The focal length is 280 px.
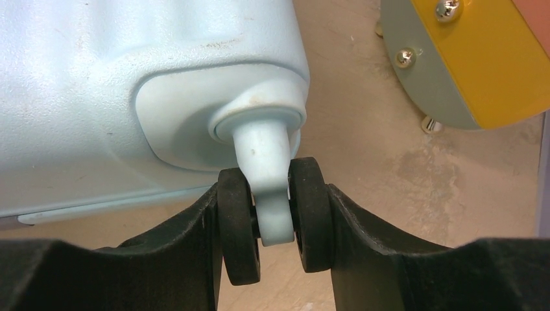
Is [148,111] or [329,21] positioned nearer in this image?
[148,111]

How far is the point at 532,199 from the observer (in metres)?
0.358

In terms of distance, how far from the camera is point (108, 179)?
14.6 cm

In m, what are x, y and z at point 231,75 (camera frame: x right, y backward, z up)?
(-0.020, -0.117, 0.035)

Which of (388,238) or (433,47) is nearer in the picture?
(388,238)

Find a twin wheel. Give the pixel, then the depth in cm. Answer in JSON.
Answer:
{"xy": [239, 227], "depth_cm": 11.2}

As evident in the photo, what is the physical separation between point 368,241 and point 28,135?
142mm

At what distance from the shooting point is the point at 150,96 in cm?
11.6

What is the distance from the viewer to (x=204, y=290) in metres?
0.098

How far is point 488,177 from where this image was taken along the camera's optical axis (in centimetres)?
36.0

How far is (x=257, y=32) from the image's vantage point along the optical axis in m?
0.121

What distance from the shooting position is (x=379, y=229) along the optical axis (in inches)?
3.37

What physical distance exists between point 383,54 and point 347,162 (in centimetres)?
16.9

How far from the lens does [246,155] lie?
4.84 inches

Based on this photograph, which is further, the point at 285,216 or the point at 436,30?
the point at 436,30

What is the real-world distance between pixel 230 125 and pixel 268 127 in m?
0.017

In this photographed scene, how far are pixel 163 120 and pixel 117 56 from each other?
0.104 feet

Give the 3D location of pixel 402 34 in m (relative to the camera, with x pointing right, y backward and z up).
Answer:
(0.144, -0.329, 0.149)
